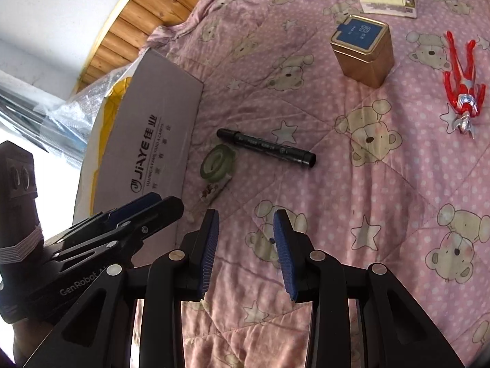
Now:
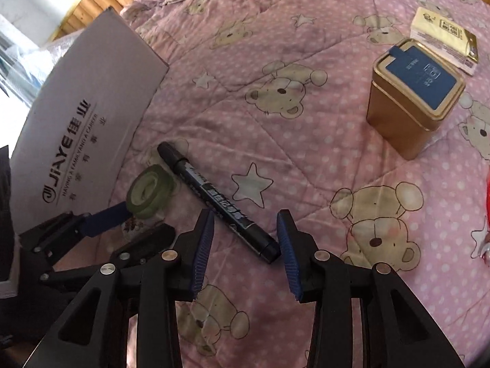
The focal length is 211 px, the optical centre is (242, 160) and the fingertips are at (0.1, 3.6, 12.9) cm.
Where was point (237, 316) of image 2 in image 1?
[297, 218]
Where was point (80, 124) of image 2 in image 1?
[152, 132]
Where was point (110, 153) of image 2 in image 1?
[177, 152]
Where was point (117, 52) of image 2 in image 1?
[165, 78]
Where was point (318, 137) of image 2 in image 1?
[317, 93]
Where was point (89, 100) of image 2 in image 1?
[155, 114]
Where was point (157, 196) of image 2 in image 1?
[224, 164]
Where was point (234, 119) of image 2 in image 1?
[264, 100]
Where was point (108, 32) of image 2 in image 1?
[155, 64]
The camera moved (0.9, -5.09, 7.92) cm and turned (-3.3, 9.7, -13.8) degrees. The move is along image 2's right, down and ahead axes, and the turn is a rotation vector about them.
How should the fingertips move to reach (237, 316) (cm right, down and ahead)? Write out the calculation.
Same point in image 1: (297, 218)
Lens distortion: too large to triangulate
Depth ≈ 10.8 cm
Right of the camera ≈ -0.3 cm
Down from the camera ≈ 10.0 cm
Offset = (right, down, depth) - fingertips = (-0.3, 10.0, 10.8) - (0.1, 3.6, 12.9) = (-0.4, 6.4, -2.1) cm
Between the fingers? no
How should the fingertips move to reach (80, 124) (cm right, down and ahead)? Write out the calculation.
Same point in image 1: (152, 132)
Lens distortion: too large to triangulate
Depth ≈ 15.7 cm
Right of the camera ≈ -15.7 cm
Down from the camera ≈ -3.5 cm
Offset = (right, down, depth) - fingertips = (-15.7, -3.5, 15.7) - (0.1, 3.6, 12.9) = (-15.8, -7.1, 2.8) cm
Between the fingers? no
